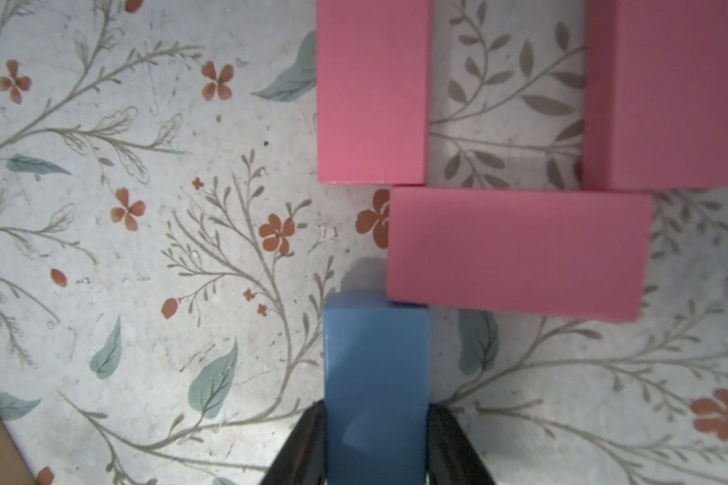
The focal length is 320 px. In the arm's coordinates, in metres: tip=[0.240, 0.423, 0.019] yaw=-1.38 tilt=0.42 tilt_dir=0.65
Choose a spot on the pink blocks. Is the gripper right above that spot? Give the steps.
Pink blocks: at (518, 252)
Spot straight below the gripper: (382, 425)
Offset right in the image: about 0.034 m
Offset up in the image: about 0.049 m
Image right, in the arm's axes = (cos(yaw), sin(yaw)) = (cos(-1.38), sin(-1.38)) = (0.190, -0.982)
Image up, in the arm's axes = (-sin(yaw), cos(yaw)) = (0.982, 0.190)
Move = offset right * image right + offset up * image up = 0.034 * (0.190, -0.982) + 0.049 * (0.982, 0.190) = (0.055, -0.024) m
Target = tip + move = (0.240, 0.423) + (0.055, -0.024) = (0.295, 0.399) m
Length of the move = sqrt(0.055^2 + (-0.024)^2) = 0.060 m
Lined up (within 0.02 m)? 0.060 >= 0.02, so no
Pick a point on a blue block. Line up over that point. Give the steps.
Blue block: at (377, 348)
Spot straight below the gripper: (382, 425)
Offset right in the image: about 0.000 m
Offset up in the image: about 0.025 m
Image right, in the arm's axes = (cos(yaw), sin(yaw)) = (cos(-1.38), sin(-1.38)) = (0.190, -0.982)
Image up, in the arm's axes = (-sin(yaw), cos(yaw)) = (0.982, 0.190)
Move = offset right * image right + offset up * image up = 0.000 * (0.190, -0.982) + 0.025 * (0.982, 0.190) = (0.025, 0.005) m
Target = tip + move = (0.240, 0.423) + (0.025, 0.005) = (0.265, 0.428) m
Length of the move = sqrt(0.025^2 + 0.005^2) = 0.025 m
Lined up already (within 0.02 m)? 0.025 >= 0.02, so no
